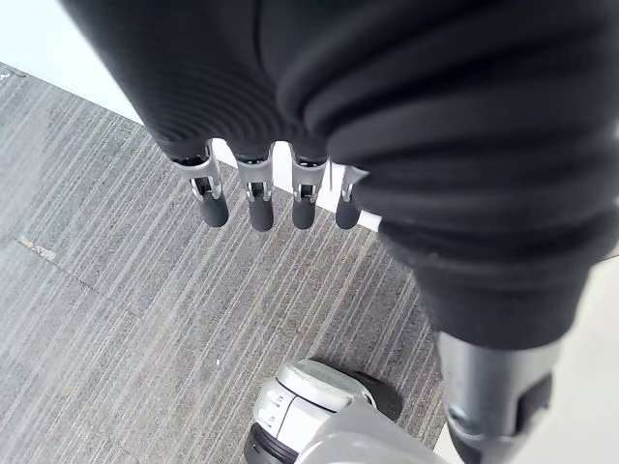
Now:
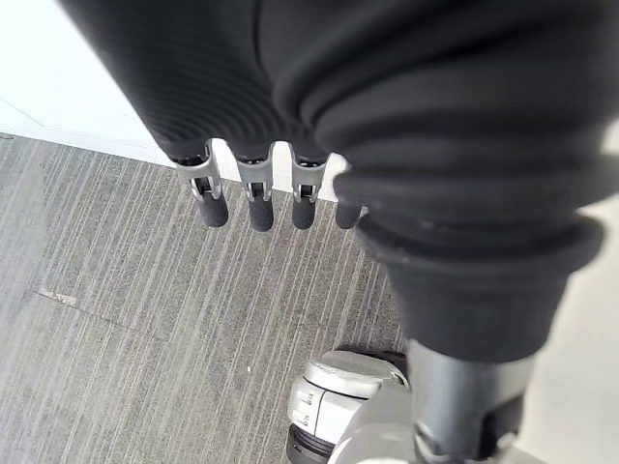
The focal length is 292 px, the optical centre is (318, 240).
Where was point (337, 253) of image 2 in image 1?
[329, 265]
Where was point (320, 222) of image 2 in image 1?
[319, 231]
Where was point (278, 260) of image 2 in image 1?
[269, 260]
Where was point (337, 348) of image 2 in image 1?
[310, 358]
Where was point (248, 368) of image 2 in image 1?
[217, 361]
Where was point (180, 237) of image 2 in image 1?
[176, 215]
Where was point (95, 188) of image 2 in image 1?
[99, 146]
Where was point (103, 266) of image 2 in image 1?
[90, 227]
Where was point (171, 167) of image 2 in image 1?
hidden
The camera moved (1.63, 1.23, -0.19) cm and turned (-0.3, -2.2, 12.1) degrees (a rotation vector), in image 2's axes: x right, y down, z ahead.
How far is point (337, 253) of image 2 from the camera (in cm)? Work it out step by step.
In image 1: (329, 265)
Lens distortion: small
Corrected for the turn = (329, 265) rotated by (0.3, 2.2, -12.1) degrees = (345, 259)
Disparity in x = 345 - 337 = 8 px, too small to triangulate
Estimated depth ~ 55.2 cm
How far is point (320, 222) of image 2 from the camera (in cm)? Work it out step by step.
In image 1: (319, 231)
Lens distortion: small
Corrected for the turn = (319, 231) rotated by (0.3, 2.2, -12.1) degrees = (328, 228)
Disparity in x = 328 - 320 = 8 px, too small to triangulate
Estimated depth ~ 56.4 cm
